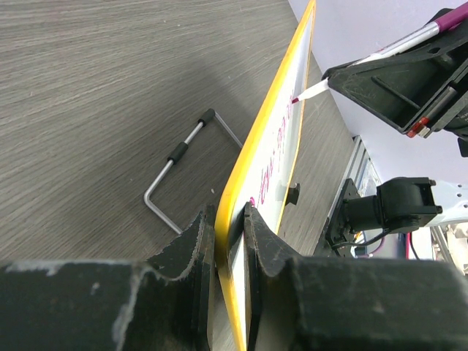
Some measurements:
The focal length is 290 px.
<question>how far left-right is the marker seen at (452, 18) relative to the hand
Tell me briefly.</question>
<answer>Close to 17.5 centimetres to the right.</answer>
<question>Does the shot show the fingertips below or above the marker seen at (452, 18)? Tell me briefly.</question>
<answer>In the shot, the fingertips are below the marker seen at (452, 18).</answer>
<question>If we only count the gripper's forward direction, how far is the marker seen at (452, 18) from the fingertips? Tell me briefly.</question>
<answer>Looks like 15.5 centimetres.</answer>
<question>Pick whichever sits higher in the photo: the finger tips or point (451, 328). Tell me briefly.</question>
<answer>The finger tips are higher in the photo.</answer>
